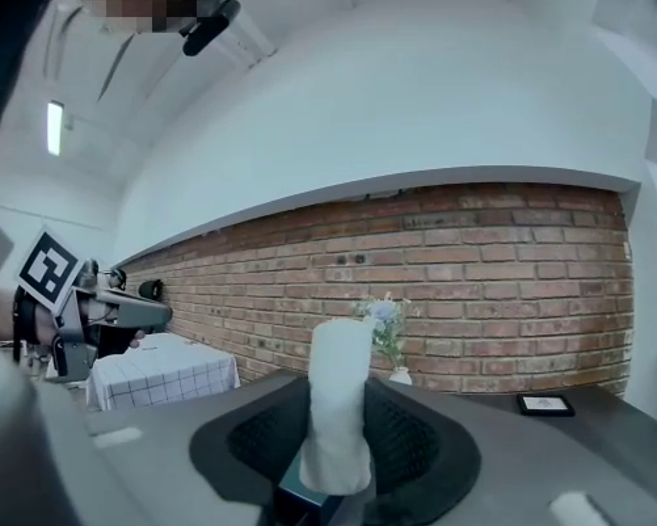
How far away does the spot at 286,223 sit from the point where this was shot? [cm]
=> 85.7 cm
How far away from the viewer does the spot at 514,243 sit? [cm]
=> 46.9 cm
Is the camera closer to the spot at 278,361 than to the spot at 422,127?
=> no
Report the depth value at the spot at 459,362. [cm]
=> 48.4 cm
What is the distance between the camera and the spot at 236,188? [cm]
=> 85.2 cm
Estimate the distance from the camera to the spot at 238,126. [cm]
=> 96.6 cm
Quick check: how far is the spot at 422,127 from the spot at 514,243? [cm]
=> 45.2 cm
